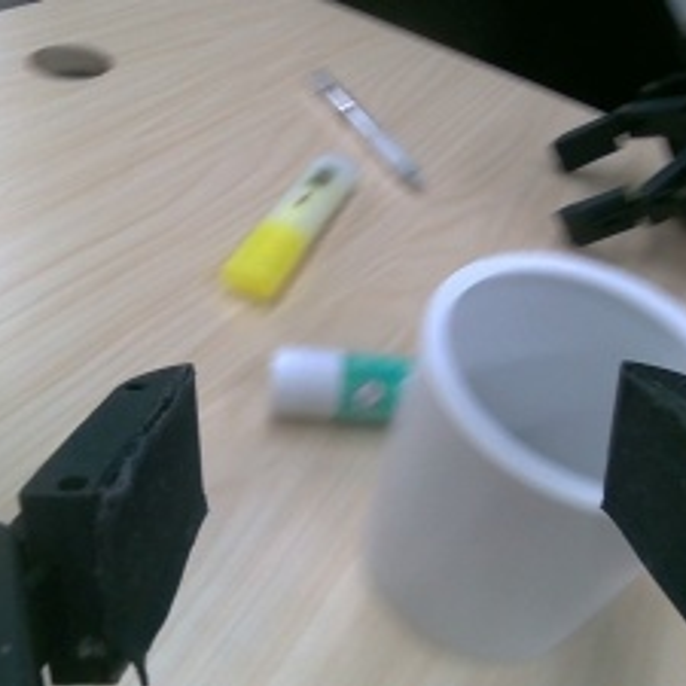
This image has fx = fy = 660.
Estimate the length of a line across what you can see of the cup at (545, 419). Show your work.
Real span ≈ 12.4 cm
Endpoints: (402, 614), (645, 285)
Span in the image = √((645 - 402)² + (614 - 285)²) = 409 px
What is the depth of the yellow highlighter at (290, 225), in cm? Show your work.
Real span ≈ 2.5 cm
Endpoints: (272, 210), (312, 243)
Span in the image = √((312 - 272)² + (243 - 210)²) = 52 px
Distance from the camera = focal length · real span / span in the image = 660 · 2.5 / 52 = 31.7 cm
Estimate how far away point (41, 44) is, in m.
0.434
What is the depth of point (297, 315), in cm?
29.9
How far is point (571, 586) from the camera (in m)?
0.169
